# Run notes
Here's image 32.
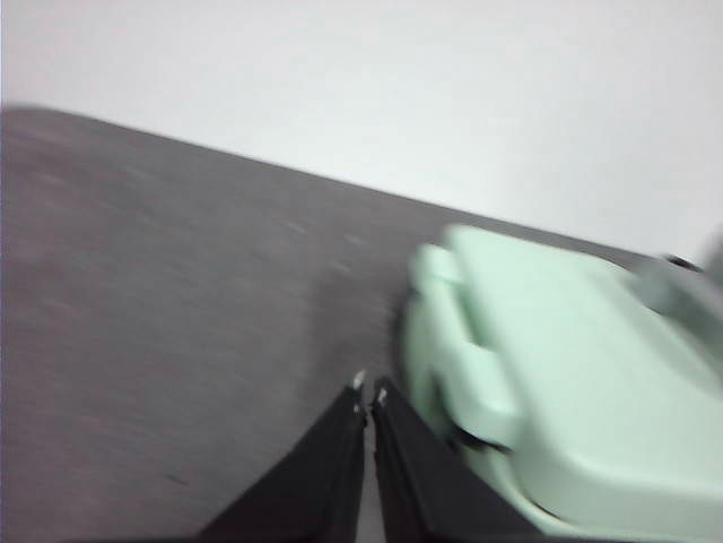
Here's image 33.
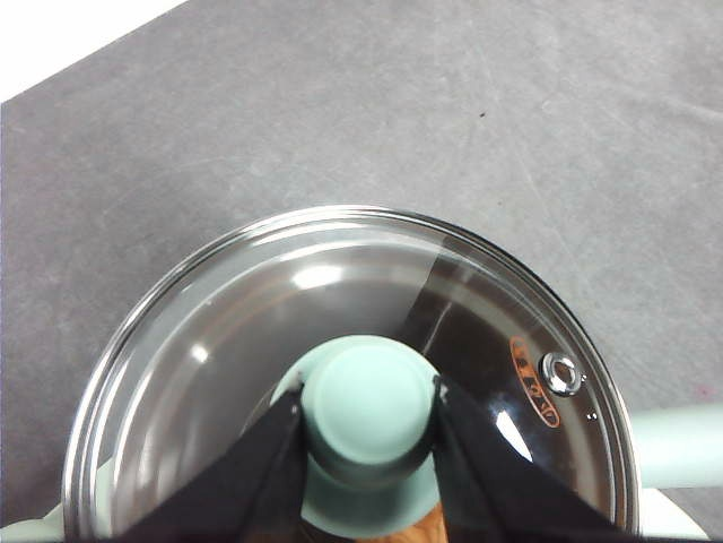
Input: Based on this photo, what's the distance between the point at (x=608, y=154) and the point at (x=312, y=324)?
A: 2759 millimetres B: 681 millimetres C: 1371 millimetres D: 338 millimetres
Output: D
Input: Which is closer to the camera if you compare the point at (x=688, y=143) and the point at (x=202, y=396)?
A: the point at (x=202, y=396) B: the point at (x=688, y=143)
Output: A
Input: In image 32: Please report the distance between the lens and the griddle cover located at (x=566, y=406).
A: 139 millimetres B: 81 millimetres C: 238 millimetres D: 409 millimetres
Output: C
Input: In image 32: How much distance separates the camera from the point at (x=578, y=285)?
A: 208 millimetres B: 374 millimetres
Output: B
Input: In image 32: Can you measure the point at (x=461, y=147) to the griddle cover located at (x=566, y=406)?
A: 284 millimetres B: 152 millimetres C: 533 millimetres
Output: C
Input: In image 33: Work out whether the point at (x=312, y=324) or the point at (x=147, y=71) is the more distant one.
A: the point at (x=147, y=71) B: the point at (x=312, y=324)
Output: A
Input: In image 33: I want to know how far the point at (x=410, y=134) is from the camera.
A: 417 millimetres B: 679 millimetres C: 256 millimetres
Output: A
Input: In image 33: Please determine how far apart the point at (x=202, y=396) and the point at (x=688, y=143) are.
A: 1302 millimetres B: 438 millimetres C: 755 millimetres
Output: B
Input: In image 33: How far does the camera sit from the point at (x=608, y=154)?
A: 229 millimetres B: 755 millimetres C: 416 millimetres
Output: C
